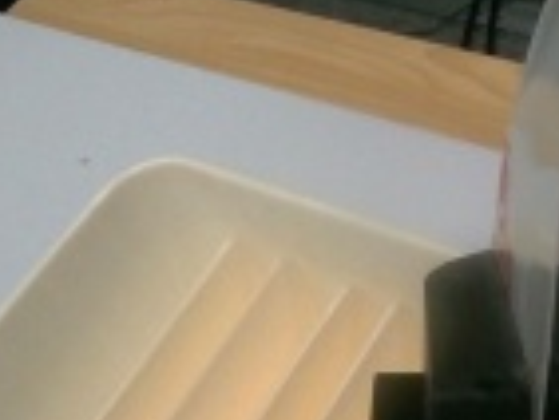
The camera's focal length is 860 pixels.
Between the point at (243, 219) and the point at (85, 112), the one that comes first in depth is the point at (243, 219).
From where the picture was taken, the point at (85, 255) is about 13.2 inches away.
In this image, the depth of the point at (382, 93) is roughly 19.5 inches.
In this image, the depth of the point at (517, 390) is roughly 3.2 inches.
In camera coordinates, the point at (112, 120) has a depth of 20.2 inches.
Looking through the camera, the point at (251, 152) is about 18.3 inches away.
